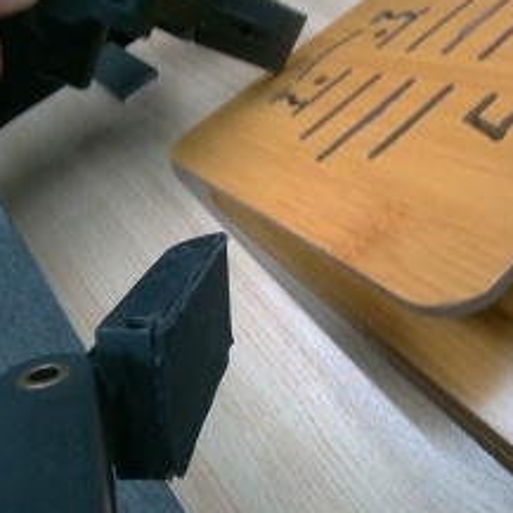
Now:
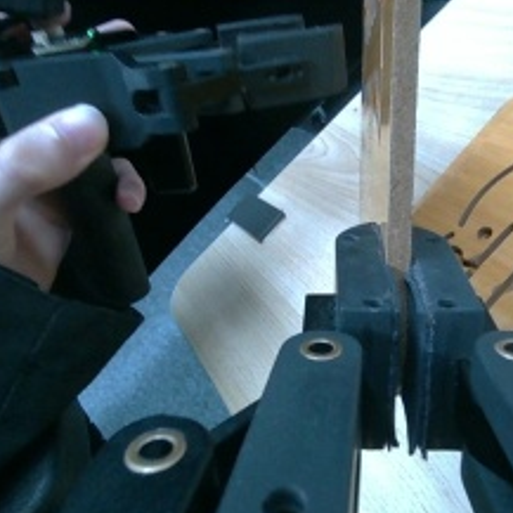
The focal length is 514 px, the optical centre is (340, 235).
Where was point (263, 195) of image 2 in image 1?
[133, 49]
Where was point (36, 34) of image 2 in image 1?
out of view
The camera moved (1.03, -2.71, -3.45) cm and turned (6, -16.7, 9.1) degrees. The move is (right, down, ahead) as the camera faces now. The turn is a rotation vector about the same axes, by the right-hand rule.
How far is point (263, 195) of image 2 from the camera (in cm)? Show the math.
In image 1: (133, 49)
Lens distortion: small
With the camera's turn undone = (133, 49) rotated by (-6, 16.7, -9.1) degrees = (276, 139)
Shift in y = 139 − 195 = -56 px
Pixels from centre = 139 − 235 = -96 px
Depth = (focal length × move down − pixels from centre × move ahead) / shift = (514 × (-2.71) − (-96) × (-3.45)) / (-56) = (-1392.94 − 331.2) / (-56) = -1724.14 / (-56) = 30.8 cm
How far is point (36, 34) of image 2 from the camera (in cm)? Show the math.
In image 1: out of view, so can't triangulate
Depth ≈ 18.6 cm
